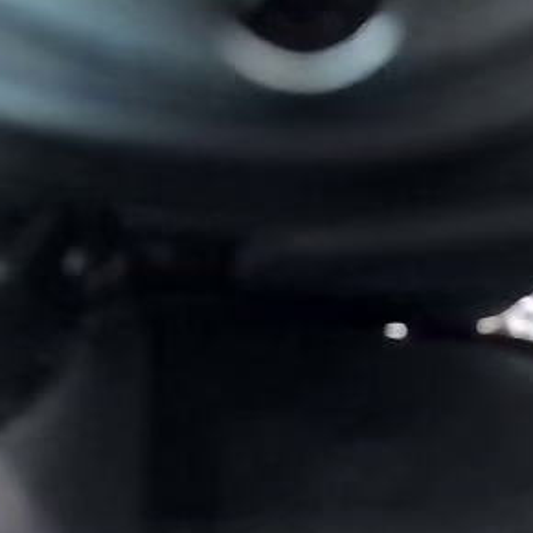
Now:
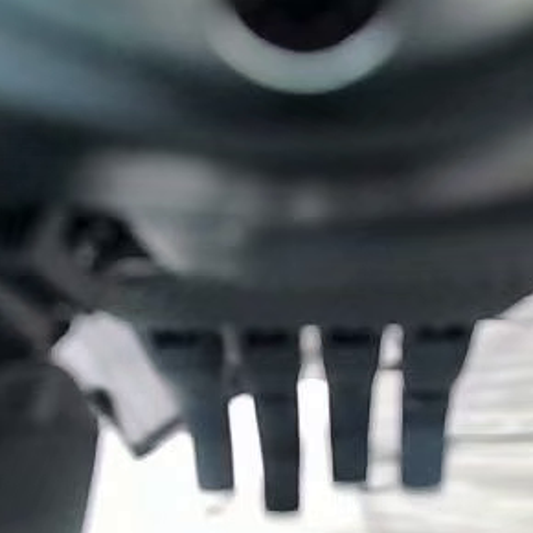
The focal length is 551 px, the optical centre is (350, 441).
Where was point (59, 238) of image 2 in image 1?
on the gripper
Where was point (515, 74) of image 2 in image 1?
on the gripper
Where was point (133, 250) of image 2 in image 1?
on the gripper
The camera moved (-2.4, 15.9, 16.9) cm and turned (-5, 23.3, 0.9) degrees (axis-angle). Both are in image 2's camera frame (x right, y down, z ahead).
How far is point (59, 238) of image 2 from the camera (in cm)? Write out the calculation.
Match in image 1: it moves with the camera, so can't triangulate
Depth by eye ≈ 6.7 cm
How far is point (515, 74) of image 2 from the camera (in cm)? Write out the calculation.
Match in image 1: it moves with the camera, so can't triangulate
Depth by eye ≈ 4.5 cm
